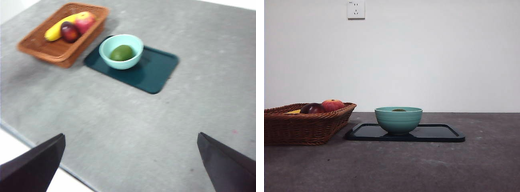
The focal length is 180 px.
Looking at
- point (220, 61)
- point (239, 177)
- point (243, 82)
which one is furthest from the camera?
point (220, 61)

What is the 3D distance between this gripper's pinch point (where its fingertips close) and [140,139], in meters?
0.30

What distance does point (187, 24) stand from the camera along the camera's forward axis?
2.143 ft

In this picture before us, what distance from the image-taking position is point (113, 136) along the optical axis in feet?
1.38

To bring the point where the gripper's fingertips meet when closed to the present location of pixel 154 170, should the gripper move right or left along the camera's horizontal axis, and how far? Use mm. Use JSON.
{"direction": "right", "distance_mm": 46}

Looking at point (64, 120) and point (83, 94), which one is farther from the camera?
point (83, 94)

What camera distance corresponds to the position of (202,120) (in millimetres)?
426

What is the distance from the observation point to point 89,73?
547 mm

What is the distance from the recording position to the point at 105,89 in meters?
0.51

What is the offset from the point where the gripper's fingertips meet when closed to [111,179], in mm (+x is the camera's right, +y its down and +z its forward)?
(-40, 141, 242)

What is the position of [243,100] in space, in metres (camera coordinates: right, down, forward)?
(0.279, 0.012, 0.449)

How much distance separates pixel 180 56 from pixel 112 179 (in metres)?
0.40

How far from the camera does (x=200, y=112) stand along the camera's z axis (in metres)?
0.44

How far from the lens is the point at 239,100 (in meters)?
0.45

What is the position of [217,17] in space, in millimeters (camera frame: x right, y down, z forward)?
(314, -285, 662)

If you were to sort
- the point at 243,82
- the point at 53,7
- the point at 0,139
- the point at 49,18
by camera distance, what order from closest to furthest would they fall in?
1. the point at 0,139
2. the point at 243,82
3. the point at 49,18
4. the point at 53,7

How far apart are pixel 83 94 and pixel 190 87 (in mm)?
292

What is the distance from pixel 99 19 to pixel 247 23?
1.671ft

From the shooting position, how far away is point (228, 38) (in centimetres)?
58.8

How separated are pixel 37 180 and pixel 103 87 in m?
0.42

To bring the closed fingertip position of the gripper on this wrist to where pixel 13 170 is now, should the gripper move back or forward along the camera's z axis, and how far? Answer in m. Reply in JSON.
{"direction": "back", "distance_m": 0.046}

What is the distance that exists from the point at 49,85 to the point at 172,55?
37.8 centimetres

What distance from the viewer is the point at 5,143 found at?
0.43m

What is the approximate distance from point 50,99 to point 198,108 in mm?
392

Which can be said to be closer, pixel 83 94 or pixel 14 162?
pixel 14 162

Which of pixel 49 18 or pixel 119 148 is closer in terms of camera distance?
pixel 119 148

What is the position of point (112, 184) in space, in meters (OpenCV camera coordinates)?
(-0.037, 0.177, 0.360)
